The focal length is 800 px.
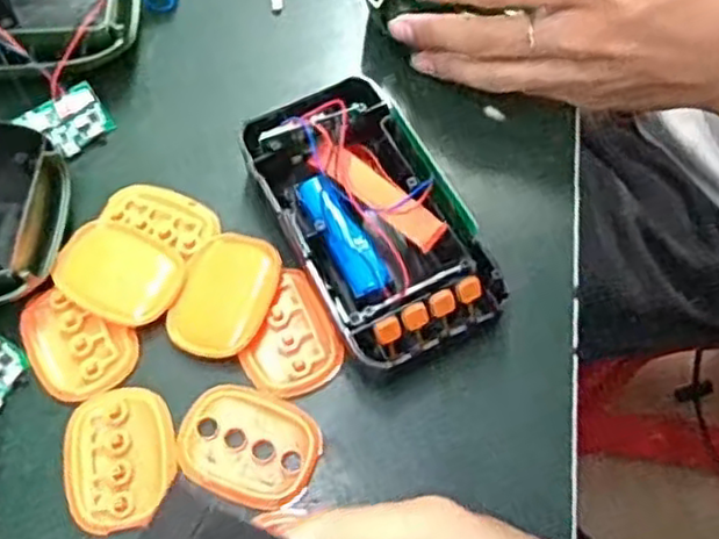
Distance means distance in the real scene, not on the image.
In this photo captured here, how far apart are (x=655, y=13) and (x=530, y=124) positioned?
0.090m

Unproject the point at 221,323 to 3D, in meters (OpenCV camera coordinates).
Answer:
(-0.066, 0.026, 0.382)

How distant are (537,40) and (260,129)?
143mm

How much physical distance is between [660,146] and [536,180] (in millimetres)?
256

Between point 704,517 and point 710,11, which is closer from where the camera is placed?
point 710,11

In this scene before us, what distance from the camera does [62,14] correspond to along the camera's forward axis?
18.93 inches

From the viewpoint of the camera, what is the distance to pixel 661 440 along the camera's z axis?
1027mm

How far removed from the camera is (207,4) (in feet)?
1.566

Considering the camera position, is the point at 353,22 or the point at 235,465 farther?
the point at 353,22

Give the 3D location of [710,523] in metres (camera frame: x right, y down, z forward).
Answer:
(0.449, 0.325, 1.035)

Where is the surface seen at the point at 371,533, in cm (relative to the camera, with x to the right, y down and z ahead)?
(0.4, 8.9, 27.0)

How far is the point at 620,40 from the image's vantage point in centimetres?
38.5

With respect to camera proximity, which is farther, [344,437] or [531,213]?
[531,213]

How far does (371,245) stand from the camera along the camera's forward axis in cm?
38.4

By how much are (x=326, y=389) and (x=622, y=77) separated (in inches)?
8.22

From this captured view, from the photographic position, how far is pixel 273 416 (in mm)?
363

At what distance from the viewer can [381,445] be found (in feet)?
1.187

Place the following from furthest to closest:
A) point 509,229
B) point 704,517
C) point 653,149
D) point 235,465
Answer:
point 704,517 → point 653,149 → point 509,229 → point 235,465

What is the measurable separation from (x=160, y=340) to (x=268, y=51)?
18.5 centimetres

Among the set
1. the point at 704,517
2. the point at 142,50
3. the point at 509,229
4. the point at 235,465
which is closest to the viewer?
the point at 235,465

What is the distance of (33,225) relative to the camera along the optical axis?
38.6cm

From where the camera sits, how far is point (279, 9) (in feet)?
1.556

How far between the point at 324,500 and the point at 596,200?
0.362 meters
